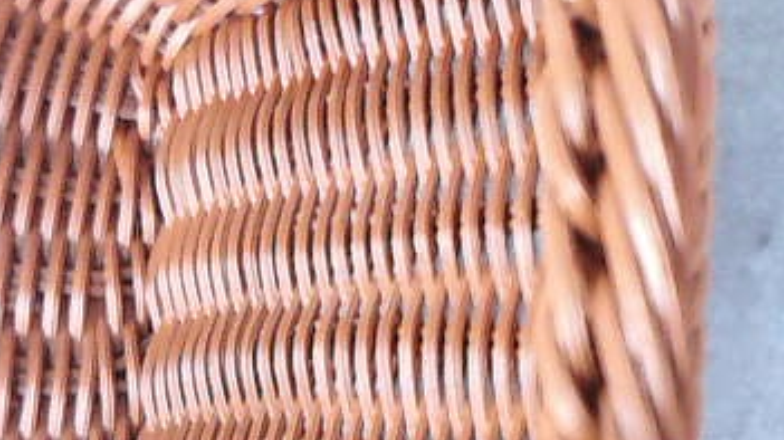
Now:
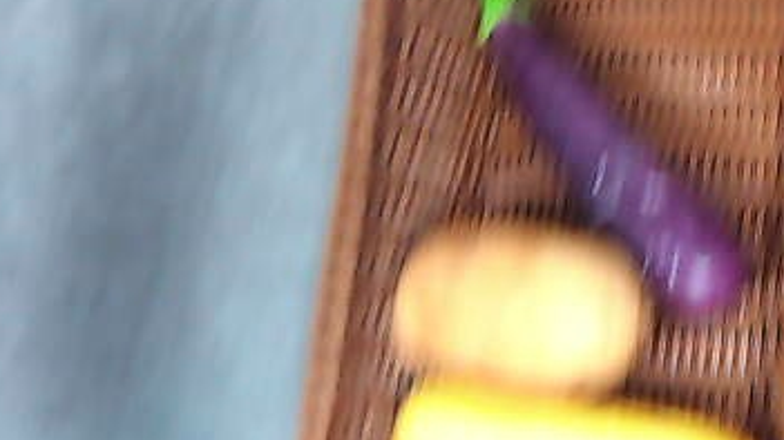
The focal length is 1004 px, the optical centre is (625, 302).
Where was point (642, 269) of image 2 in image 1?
out of view
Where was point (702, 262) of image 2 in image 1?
out of view
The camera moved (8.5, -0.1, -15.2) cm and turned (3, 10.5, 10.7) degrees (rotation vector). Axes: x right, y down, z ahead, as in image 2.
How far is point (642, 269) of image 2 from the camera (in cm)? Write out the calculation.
In image 1: out of view, so can't triangulate
Depth by eye ~ 34.6 cm
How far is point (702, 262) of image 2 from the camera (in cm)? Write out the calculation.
In image 1: out of view, so can't triangulate
Depth by eye ~ 33.7 cm
